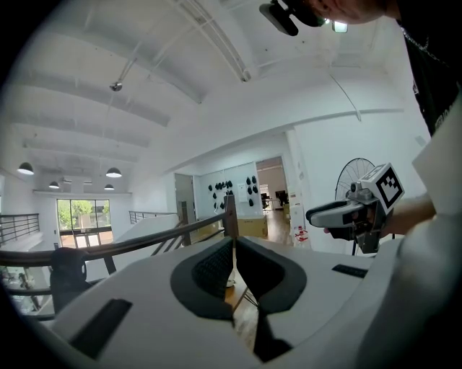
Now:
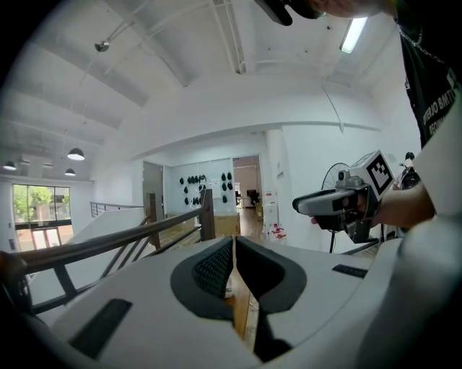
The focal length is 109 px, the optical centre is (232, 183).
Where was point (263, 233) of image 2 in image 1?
[290, 235]
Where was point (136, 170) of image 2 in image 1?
[168, 181]
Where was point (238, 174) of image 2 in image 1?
[264, 176]
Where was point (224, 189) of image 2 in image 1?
[250, 192]
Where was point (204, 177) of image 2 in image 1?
[230, 183]
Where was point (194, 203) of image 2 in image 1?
[223, 208]
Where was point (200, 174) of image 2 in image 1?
[226, 180]
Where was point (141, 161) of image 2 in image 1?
[173, 173]
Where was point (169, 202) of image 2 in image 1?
[200, 208]
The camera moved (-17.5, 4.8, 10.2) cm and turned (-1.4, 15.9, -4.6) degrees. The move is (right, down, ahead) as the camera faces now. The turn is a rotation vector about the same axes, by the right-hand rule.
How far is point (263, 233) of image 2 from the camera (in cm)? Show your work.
Match in image 1: (290, 235)
Lens distortion: too large to triangulate
Depth by eye ≈ 275.0 cm
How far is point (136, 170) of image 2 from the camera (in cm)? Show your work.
Match in image 1: (168, 181)
Lens distortion: too large to triangulate
Depth by eye ≈ 252.1 cm
